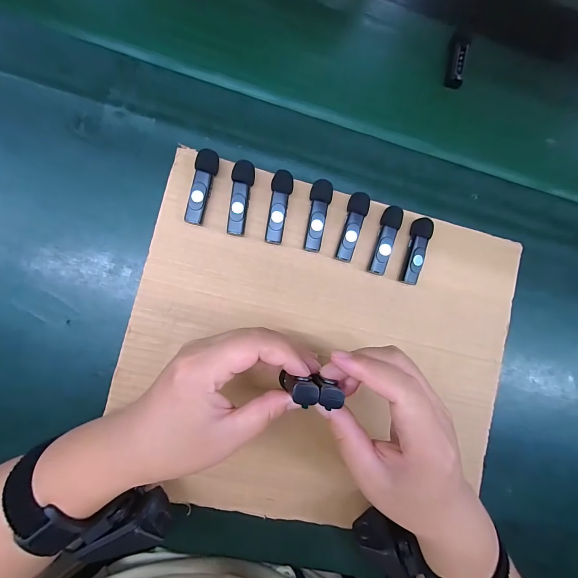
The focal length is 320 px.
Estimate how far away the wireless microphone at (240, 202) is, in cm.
28.4
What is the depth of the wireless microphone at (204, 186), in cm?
28.0
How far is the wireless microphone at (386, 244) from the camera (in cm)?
30.0
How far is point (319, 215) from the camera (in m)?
0.285
